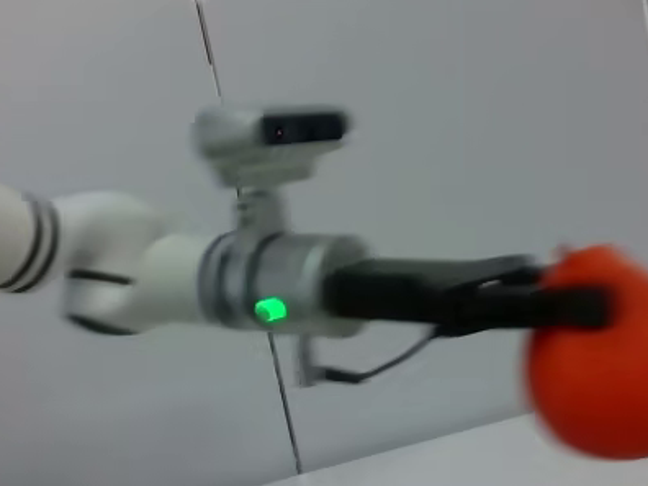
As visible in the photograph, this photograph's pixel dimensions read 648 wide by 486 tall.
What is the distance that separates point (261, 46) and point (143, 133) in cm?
12.3

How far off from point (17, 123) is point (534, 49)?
450 mm

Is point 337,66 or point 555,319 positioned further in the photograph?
point 337,66

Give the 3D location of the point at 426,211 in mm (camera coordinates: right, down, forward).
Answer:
(91, -28, 880)

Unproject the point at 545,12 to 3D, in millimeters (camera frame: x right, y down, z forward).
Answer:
(198, -207, 891)

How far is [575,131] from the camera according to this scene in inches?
35.63

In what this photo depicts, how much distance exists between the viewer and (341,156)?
0.860m

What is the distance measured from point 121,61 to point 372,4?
0.218 metres

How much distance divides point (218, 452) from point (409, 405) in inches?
6.97

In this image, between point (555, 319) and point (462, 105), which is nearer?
point (555, 319)

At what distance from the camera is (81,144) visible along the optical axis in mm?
811

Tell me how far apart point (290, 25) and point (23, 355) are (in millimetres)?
353

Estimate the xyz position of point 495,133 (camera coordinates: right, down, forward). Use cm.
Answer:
(15.3, -9.8, 88.8)

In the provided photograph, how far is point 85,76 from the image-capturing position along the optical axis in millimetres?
808

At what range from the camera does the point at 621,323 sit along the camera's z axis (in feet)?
1.479

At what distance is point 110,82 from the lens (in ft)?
2.665

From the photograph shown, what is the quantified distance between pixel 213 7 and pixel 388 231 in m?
0.242

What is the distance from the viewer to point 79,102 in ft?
2.653

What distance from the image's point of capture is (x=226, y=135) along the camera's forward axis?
21.02 inches

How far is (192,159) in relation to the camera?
2.727 ft
